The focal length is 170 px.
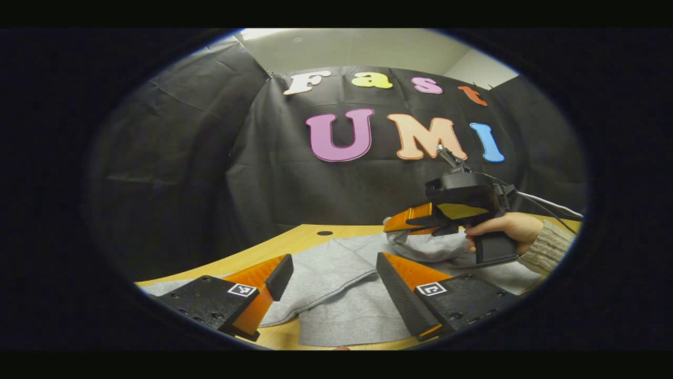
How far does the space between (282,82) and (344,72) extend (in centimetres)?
33.9

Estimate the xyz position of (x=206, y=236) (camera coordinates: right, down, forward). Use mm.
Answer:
(-511, 192, 496)

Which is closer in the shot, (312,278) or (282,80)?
(312,278)

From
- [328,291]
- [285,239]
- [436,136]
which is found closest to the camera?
[328,291]

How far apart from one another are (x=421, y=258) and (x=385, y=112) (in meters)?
0.68

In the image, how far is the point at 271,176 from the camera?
68.5 centimetres

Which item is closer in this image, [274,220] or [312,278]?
[312,278]

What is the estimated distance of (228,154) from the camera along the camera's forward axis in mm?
612

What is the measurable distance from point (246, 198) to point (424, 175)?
2.492 ft

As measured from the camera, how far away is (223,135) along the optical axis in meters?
0.55

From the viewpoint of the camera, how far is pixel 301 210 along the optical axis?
26.54 inches

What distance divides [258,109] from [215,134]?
28.8 centimetres

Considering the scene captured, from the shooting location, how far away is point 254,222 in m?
0.66

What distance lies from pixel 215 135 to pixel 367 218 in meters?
0.72

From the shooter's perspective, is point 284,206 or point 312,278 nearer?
point 312,278

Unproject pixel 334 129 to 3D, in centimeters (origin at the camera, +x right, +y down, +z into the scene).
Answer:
(-0.7, -30.2, 65.4)

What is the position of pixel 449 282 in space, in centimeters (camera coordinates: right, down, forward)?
(6.5, 5.9, 6.7)

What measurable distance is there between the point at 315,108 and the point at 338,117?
122mm

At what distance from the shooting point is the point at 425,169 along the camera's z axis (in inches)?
24.80

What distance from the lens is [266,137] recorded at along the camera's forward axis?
26.79 inches

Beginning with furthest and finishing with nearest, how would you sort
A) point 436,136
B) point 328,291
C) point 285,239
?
point 436,136 → point 285,239 → point 328,291

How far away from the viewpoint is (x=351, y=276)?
19.4cm

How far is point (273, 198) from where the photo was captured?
2.255 ft
